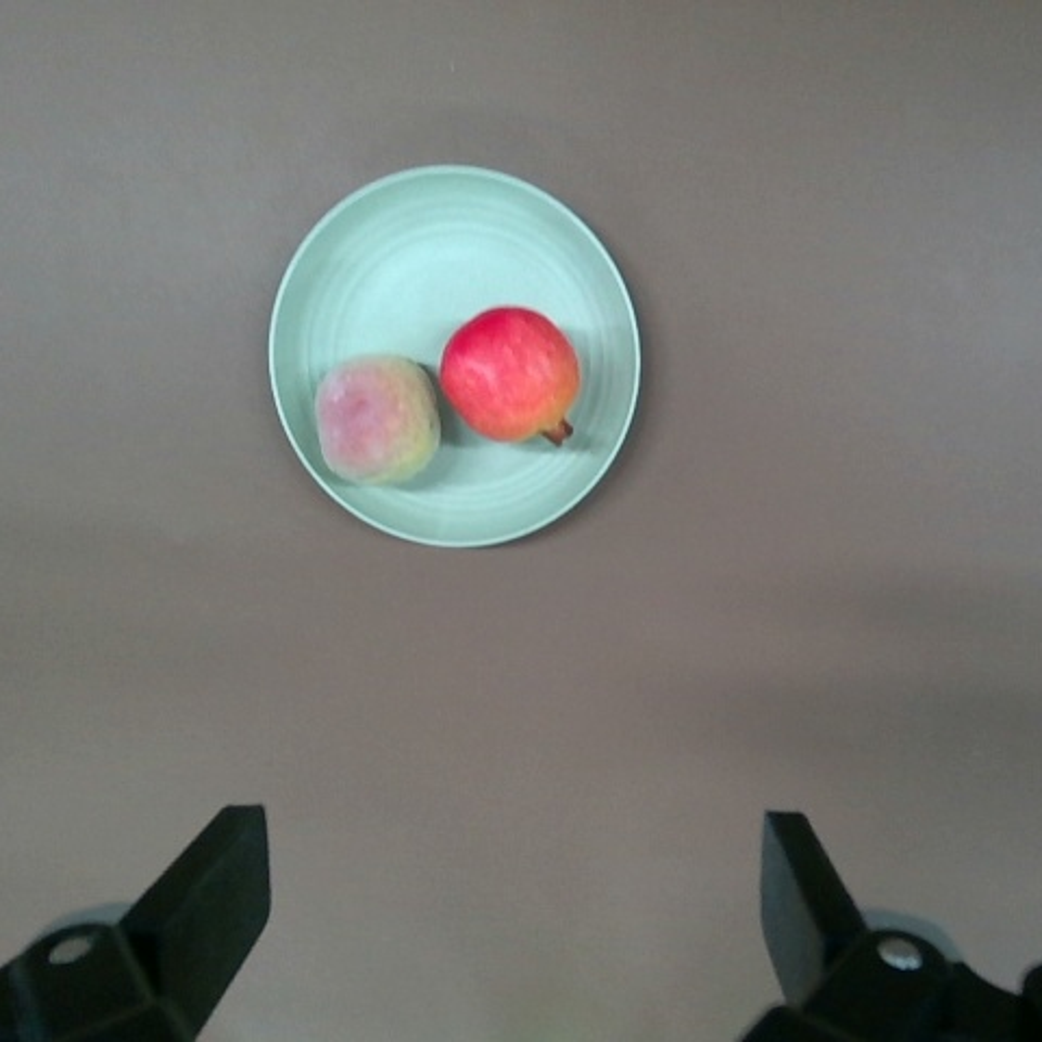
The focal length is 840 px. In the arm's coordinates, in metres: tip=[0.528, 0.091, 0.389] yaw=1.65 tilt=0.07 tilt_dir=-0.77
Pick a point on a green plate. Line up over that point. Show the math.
Green plate: pixel (454, 239)
Where the gripper would land: (588, 518)
Error right in the picture ~ -0.081 m
Error up in the picture ~ 0.175 m
Picture right, in the arm's axes = (cos(yaw), sin(yaw)) = (cos(1.65), sin(1.65)) = (-0.079, 0.997)
Picture up, in the arm's axes = (-sin(yaw), cos(yaw)) = (-0.997, -0.079)
Move = error right * picture right + error up * picture up = -0.081 * (-0.079, 0.997) + 0.175 * (-0.997, -0.079) = (-0.168, -0.095) m
Target = tip + move = (0.528, 0.091) + (-0.168, -0.095) = (0.360, -0.004) m
Distance to move = sqrt((-0.168)**2 + (-0.095)**2) = 0.193 m
Lined up already (within 0.02 m)? 0.193 >= 0.02, so no
